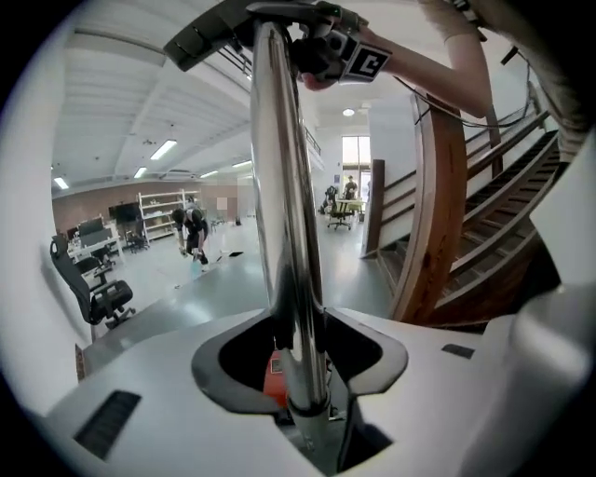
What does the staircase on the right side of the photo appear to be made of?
Brown wood
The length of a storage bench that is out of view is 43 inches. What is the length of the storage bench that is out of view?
43 inches
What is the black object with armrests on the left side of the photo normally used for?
It is an office chair, which is normally used for sitting at a desk.
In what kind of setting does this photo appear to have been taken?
It appears to have been taken in a large, open indoor workspace.
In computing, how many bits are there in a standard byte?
Eight bits
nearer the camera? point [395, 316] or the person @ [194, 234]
point [395, 316]
